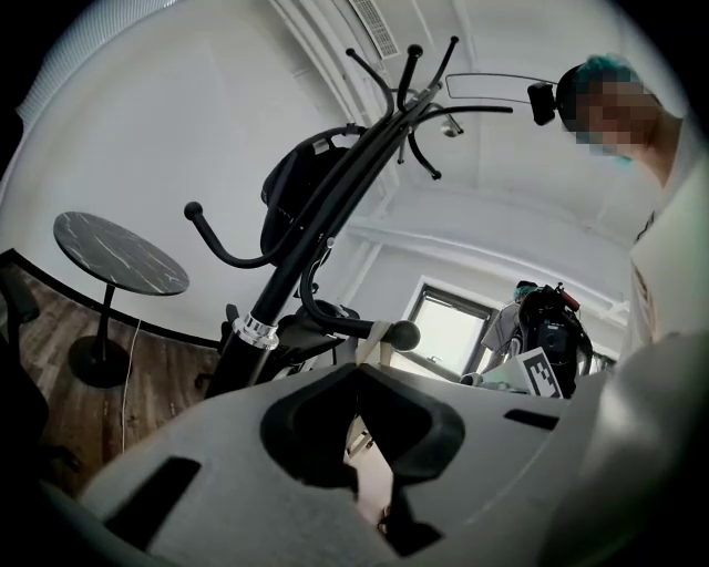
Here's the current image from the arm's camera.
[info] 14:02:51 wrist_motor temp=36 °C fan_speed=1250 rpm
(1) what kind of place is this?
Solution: it's an indoor room with white walls and a wood-look floor.
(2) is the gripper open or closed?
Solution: looks closed, tips together
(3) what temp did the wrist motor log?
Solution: the wrist motor logged 36 °c.
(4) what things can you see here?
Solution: coat rack, round marbled table, black bag, window, people
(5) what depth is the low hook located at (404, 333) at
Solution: 11.7 cm.
